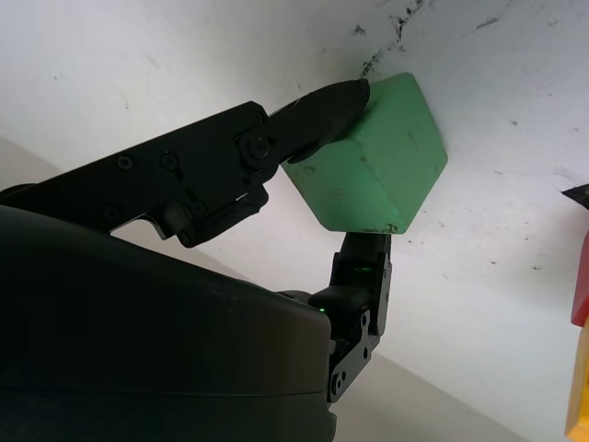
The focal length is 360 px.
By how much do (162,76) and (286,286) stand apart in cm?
43.7

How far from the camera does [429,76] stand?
0.481 feet

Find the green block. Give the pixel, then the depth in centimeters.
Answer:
(370, 171), 12.3 centimeters

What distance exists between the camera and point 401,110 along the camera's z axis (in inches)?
5.64

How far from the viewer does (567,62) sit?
0.118m

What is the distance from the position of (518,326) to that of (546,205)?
0.187 metres

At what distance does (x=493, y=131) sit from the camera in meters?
0.155

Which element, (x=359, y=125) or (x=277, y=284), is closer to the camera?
(x=359, y=125)

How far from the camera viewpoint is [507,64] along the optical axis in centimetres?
12.7

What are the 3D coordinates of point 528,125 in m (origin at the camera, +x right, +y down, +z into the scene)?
(0.091, -0.039, 0.145)

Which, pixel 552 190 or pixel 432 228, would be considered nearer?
pixel 552 190

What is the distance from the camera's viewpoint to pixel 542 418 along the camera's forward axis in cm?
58.0

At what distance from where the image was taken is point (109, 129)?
0.375m

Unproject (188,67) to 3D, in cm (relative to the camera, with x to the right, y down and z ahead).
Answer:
(-7.0, -9.4, 21.9)

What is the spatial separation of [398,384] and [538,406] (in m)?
0.377

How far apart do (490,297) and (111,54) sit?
1.115 ft

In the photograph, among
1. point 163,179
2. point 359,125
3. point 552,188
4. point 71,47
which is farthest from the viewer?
point 71,47

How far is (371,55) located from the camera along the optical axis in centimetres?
15.1
